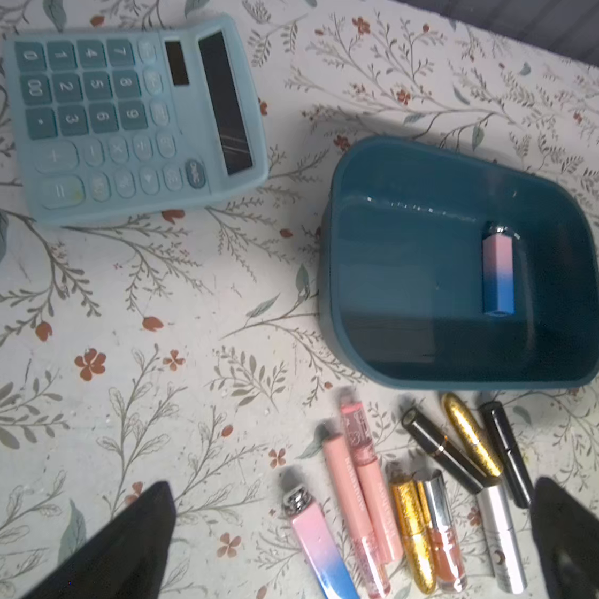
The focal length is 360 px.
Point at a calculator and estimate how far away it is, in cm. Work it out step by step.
Position in the image: (137, 125)
Endpoints: (124, 31), (149, 211)
Size in the image = sqrt((149 - 124)^2 + (211 - 31)^2) = 182 px
Physical size ≈ 12.0 cm
Distance from the camera = focal length * physical size / size in the image = 360 * 12.0 / 182 = 23.7 cm
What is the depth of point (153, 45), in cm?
24.5
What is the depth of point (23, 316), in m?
0.211
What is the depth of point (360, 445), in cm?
25.7
